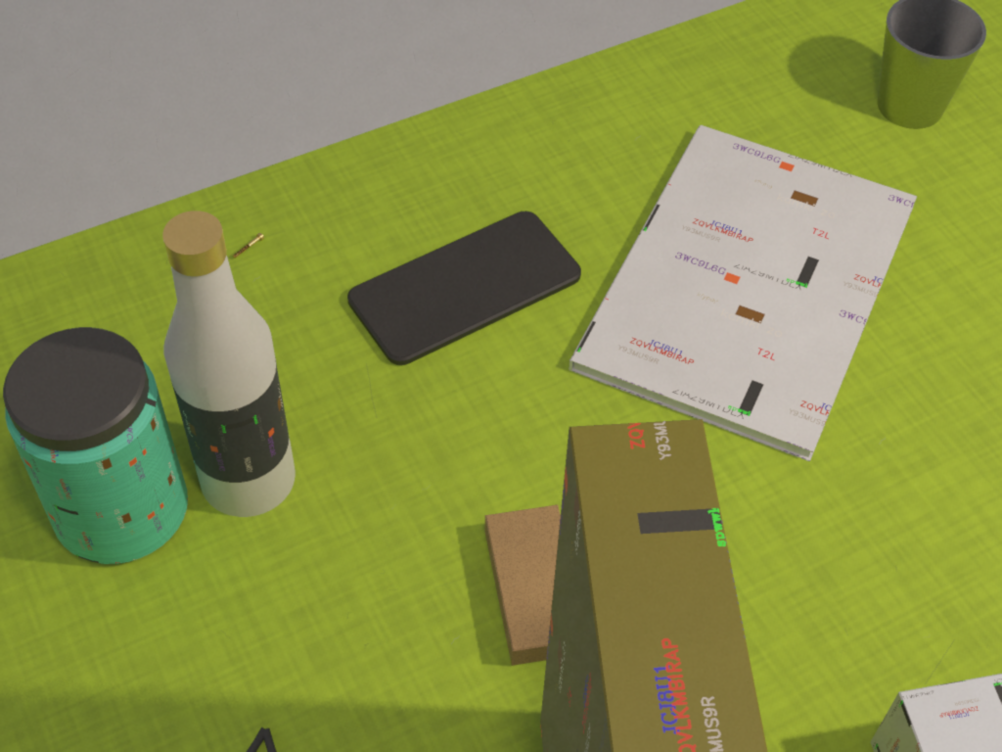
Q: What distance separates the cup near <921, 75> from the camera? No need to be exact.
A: around 1077 mm
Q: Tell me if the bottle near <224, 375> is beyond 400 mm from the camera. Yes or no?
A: yes
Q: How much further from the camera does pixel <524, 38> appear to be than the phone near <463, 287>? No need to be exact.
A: around 1427 mm
